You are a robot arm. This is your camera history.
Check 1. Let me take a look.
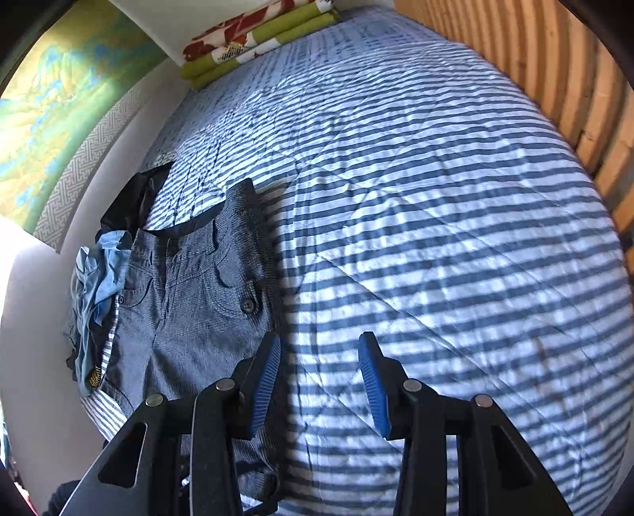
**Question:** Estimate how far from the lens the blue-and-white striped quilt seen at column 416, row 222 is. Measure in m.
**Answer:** 0.224

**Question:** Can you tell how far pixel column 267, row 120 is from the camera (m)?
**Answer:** 0.440

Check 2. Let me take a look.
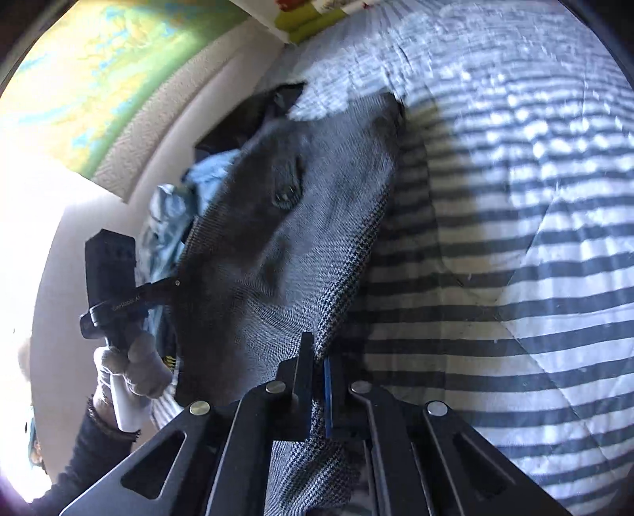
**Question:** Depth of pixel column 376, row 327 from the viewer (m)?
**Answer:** 0.162

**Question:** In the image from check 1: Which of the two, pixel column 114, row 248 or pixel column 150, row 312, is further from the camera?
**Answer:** pixel column 114, row 248

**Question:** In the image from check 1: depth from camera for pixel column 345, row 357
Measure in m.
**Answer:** 0.208

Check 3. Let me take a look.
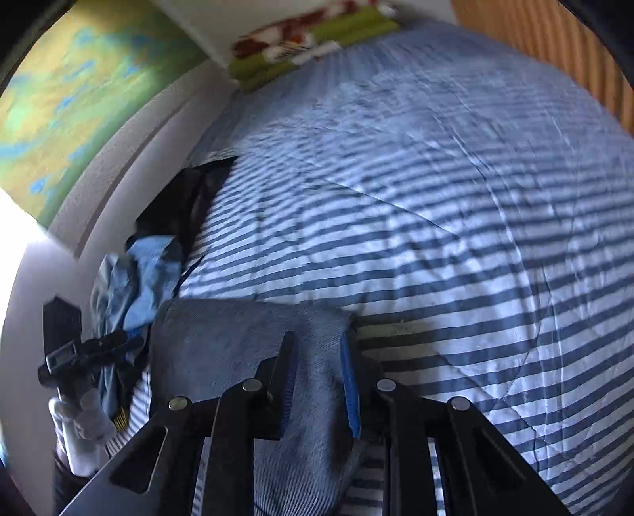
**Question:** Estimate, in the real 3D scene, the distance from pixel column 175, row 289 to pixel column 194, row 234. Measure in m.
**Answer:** 0.123

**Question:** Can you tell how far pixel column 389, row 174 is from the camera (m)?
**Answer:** 0.266

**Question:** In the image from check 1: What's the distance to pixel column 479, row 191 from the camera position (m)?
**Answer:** 0.204

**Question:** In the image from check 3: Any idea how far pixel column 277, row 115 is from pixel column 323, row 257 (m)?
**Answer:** 0.545

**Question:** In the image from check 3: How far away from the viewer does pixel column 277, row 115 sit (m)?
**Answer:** 0.588

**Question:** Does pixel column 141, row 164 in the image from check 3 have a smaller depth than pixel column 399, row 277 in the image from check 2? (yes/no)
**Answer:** no

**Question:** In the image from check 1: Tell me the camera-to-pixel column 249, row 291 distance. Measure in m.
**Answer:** 0.267

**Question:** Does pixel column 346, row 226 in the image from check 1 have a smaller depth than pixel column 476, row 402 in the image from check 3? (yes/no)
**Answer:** no

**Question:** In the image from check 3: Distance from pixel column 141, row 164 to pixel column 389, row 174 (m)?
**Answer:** 1.074

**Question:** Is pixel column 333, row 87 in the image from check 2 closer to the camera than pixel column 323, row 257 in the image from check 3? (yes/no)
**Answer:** no

